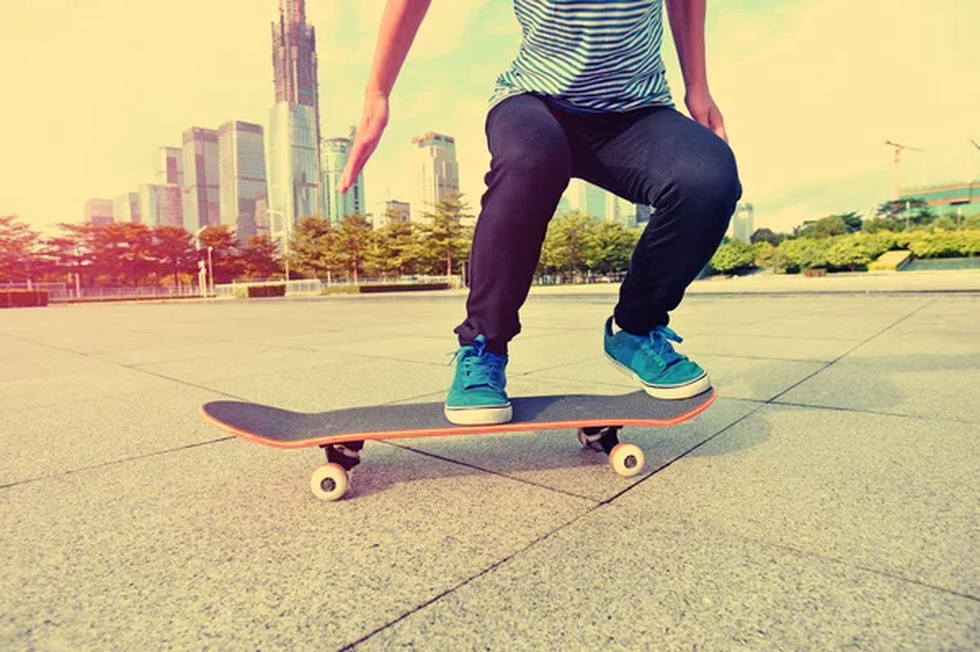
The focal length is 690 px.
What's the biggest dimension of the skateboard at x=432, y=424? Reply in plain English.
It's 73.1 centimetres long.

the blue sneaker at x=655, y=363, width
Reply in plain English.
Somewhere near 10.9 centimetres.

Work out how far the skateboard truck at x=613, y=448 is from the camera's viewpoint. Reply in plain English.
It's 104.2 centimetres away.

